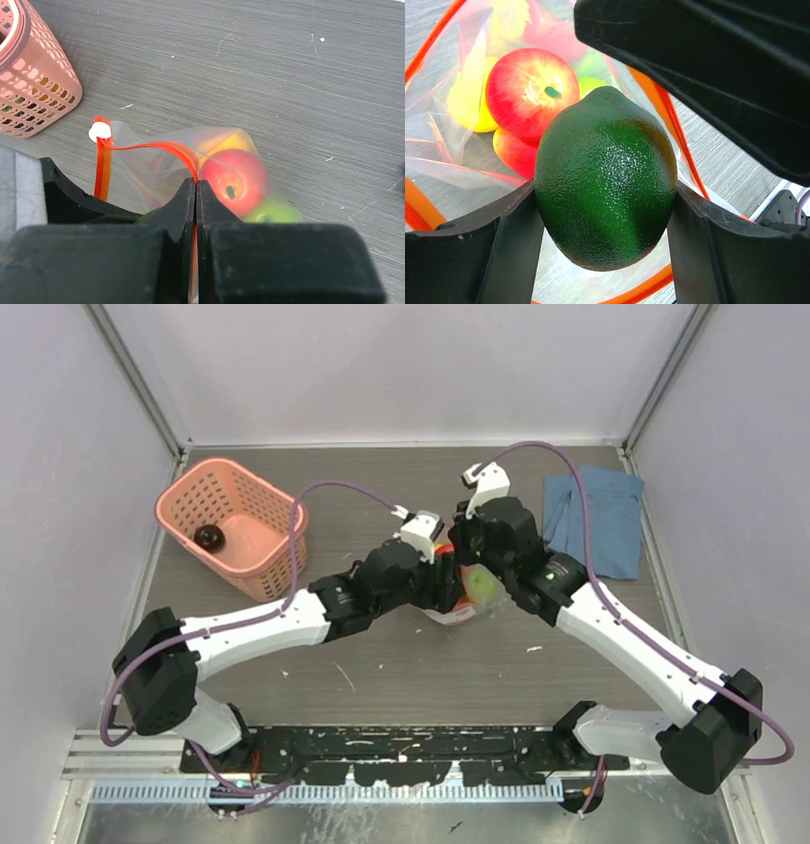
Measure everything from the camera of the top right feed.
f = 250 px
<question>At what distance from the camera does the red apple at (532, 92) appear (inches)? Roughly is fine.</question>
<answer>Roughly 8 inches</answer>
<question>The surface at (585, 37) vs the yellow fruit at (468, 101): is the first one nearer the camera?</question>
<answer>Yep</answer>
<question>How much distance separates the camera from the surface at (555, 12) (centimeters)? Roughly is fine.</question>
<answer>Roughly 33 centimeters</answer>
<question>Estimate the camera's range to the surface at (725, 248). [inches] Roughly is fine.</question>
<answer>Roughly 2 inches</answer>
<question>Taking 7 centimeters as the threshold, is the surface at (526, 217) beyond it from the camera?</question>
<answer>Yep</answer>
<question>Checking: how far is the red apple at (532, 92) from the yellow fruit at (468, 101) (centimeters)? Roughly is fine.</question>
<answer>Roughly 10 centimeters</answer>
